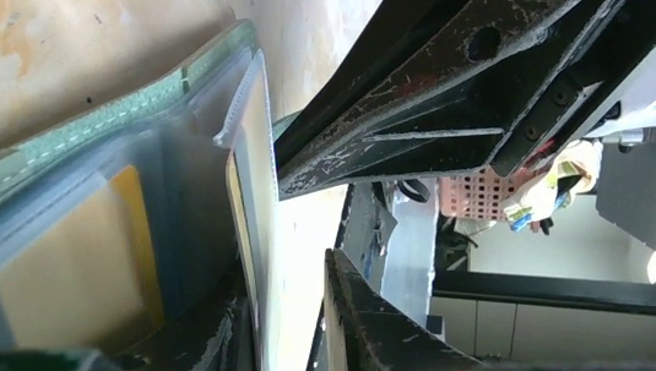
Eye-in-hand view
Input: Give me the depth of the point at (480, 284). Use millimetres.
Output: 4332 millimetres
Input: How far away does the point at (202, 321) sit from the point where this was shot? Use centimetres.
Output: 9.1 centimetres
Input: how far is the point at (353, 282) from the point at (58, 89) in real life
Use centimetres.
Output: 7.1 centimetres
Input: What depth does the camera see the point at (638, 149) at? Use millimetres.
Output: 1043 millimetres
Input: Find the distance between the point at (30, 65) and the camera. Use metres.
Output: 0.087 metres
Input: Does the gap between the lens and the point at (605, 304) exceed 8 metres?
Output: No
